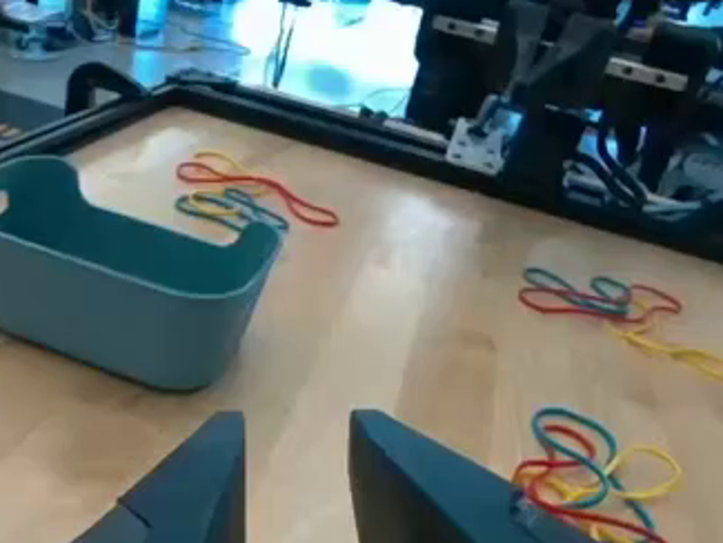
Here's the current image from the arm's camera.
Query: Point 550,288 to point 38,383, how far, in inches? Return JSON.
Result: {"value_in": 15.0}
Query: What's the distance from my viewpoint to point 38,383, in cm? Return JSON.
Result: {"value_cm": 30.5}
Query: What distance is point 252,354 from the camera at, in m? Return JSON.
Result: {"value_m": 0.375}
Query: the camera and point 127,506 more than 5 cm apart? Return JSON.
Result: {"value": true}
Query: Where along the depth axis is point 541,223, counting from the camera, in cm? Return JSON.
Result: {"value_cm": 69.0}
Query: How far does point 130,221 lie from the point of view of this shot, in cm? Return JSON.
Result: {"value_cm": 39.3}
